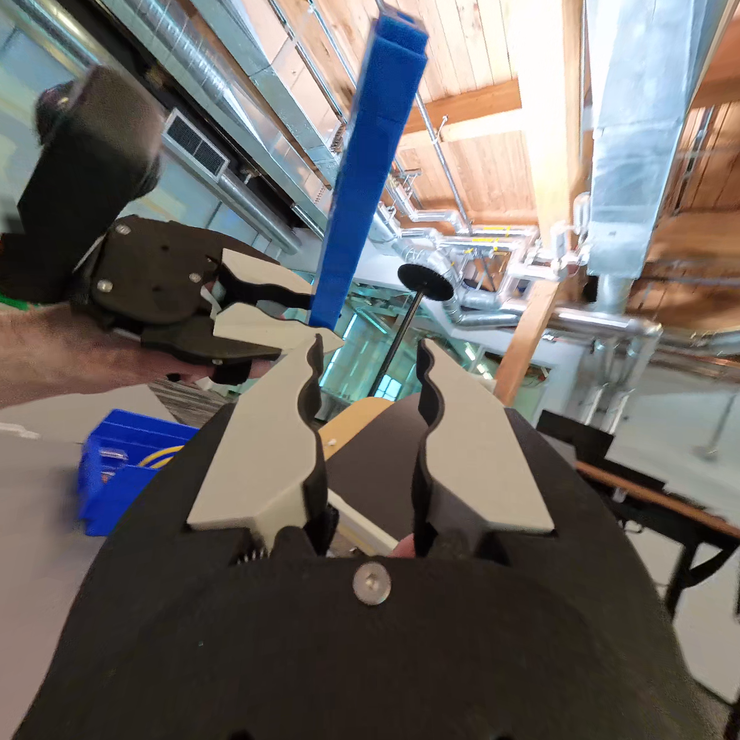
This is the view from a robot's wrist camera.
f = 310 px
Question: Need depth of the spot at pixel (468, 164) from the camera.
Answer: ~2.97 m

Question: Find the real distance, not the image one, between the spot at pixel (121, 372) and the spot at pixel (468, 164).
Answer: ~3.58 m

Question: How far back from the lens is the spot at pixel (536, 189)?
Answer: ~2.20 m

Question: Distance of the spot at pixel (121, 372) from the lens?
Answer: ~0.18 m

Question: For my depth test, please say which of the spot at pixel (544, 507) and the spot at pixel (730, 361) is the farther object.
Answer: the spot at pixel (730, 361)

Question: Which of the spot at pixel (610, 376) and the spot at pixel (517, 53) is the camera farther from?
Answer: the spot at pixel (610, 376)

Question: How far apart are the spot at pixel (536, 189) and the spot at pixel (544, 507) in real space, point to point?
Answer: ~2.75 m

